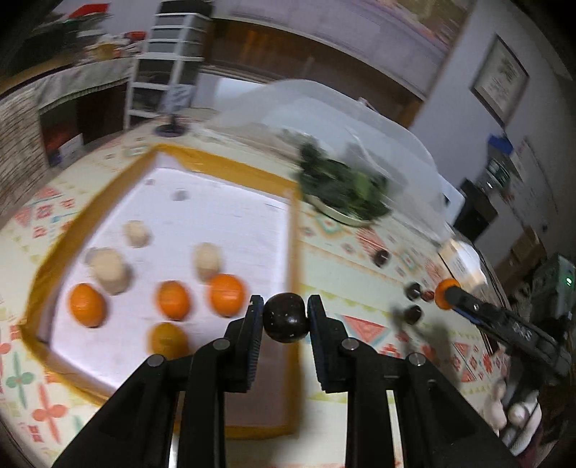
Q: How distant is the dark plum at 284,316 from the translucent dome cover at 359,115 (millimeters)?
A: 559
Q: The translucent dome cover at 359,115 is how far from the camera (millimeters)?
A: 482
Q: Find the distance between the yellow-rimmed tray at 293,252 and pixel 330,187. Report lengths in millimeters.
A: 150
